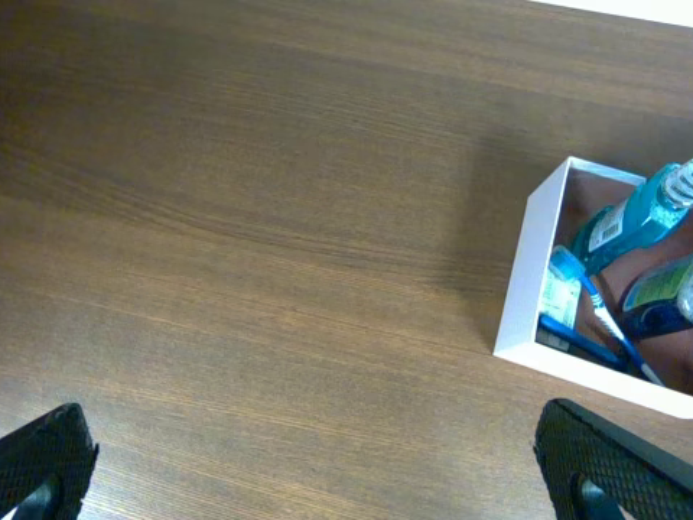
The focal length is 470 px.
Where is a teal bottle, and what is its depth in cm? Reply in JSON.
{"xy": [631, 224], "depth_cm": 40.8}
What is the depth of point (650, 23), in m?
0.614
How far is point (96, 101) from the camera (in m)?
0.578
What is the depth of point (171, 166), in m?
0.549
